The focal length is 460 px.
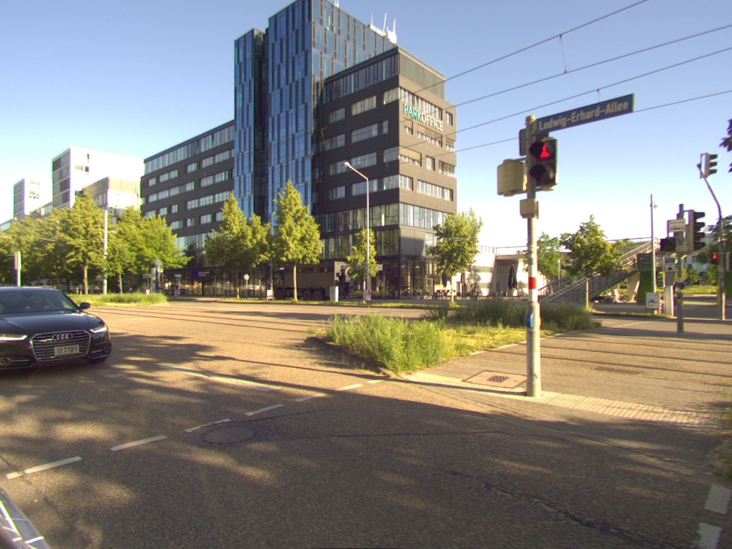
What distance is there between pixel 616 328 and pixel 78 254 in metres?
49.4

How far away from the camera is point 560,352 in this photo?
908 centimetres

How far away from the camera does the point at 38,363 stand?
27.3 feet

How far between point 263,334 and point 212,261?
38.0 meters

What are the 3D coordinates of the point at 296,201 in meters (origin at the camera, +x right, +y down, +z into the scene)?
(-6.41, -6.56, 41.73)

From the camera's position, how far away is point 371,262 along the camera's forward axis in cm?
3766

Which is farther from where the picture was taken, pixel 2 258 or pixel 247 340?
pixel 2 258

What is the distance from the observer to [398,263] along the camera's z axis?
5185 cm

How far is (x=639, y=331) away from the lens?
48.1 feet

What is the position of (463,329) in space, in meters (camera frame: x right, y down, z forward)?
(2.94, 1.59, 13.83)

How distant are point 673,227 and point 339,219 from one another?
5159 centimetres

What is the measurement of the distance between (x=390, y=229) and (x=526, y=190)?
1850 inches

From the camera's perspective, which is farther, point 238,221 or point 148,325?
point 238,221

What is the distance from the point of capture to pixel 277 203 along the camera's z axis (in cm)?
4275

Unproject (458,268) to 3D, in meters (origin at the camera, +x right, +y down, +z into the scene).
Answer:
(6.36, -0.39, 31.50)

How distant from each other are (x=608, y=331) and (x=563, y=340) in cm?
373

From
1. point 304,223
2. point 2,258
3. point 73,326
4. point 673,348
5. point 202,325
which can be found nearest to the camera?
point 73,326

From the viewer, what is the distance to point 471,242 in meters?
30.6

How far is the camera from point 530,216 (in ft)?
18.9

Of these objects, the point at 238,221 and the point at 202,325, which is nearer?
the point at 202,325

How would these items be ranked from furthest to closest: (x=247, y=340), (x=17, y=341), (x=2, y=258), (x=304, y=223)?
(x=2, y=258)
(x=304, y=223)
(x=247, y=340)
(x=17, y=341)

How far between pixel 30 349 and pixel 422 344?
672 centimetres

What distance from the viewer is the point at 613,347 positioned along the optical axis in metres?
9.84
